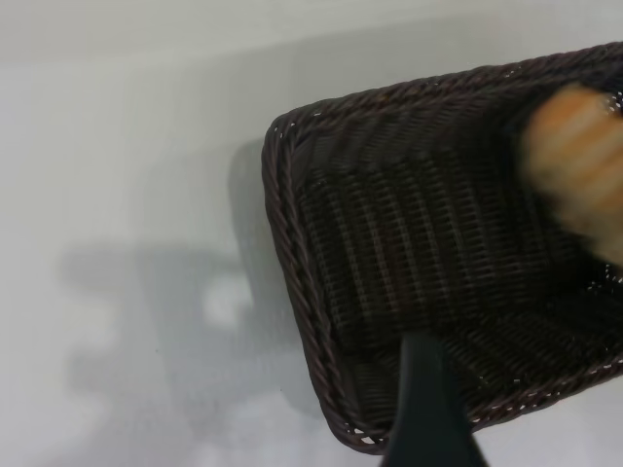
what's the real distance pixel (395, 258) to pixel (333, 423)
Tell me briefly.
Approximately 144mm.
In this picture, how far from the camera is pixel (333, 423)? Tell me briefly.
Depth: 330mm.
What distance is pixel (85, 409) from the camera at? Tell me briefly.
385mm, roughly.
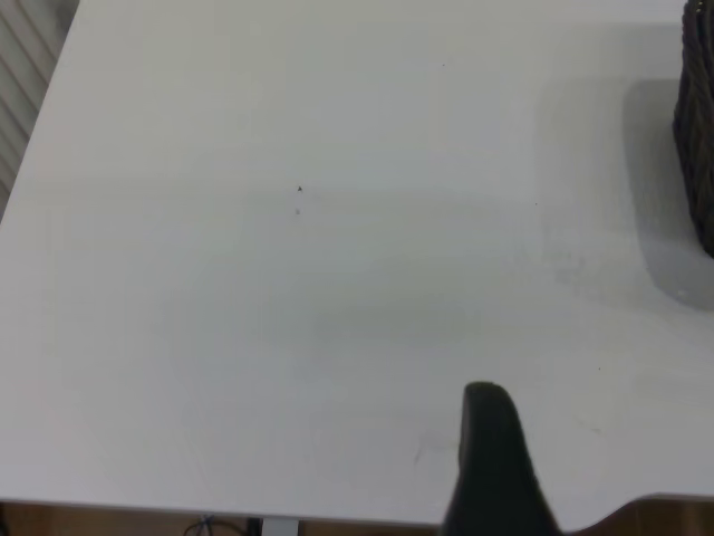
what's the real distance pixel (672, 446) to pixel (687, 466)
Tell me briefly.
Approximately 14mm.
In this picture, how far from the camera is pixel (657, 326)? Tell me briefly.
Depth: 456mm.
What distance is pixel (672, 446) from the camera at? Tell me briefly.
418mm, roughly.
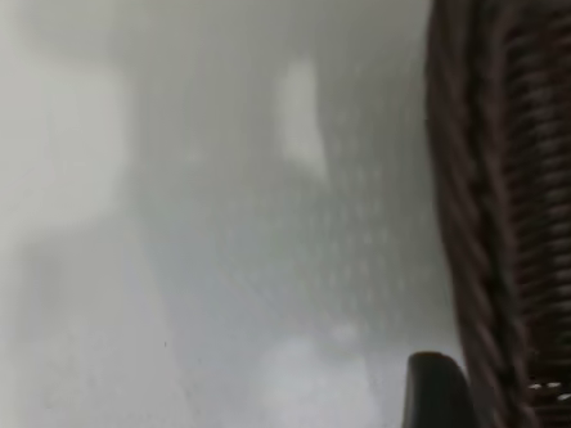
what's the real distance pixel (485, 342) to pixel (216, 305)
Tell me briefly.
Approximately 117mm.
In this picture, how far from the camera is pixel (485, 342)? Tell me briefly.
Depth: 200mm.
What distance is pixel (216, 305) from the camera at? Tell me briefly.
289mm, roughly.
